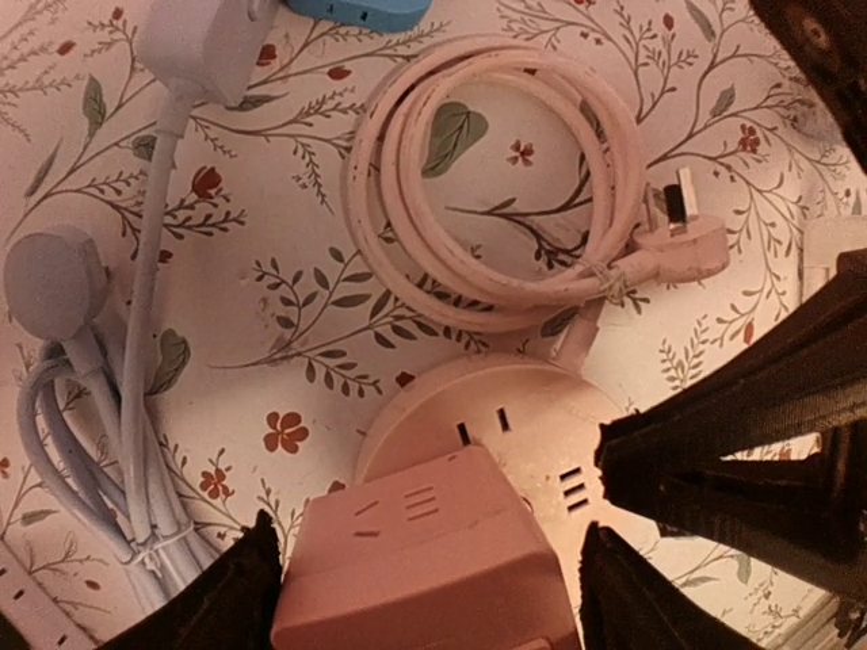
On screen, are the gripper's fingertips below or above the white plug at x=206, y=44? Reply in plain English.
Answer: The gripper's fingertips appear below the white plug at x=206, y=44 in the camera image.
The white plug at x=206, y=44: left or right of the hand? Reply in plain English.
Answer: To bring the tool in line with the white plug at x=206, y=44, nudge it left.
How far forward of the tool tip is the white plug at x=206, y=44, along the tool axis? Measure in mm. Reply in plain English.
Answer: The gripper's remaining advance to be level with the white plug at x=206, y=44 is 66 millimeters.
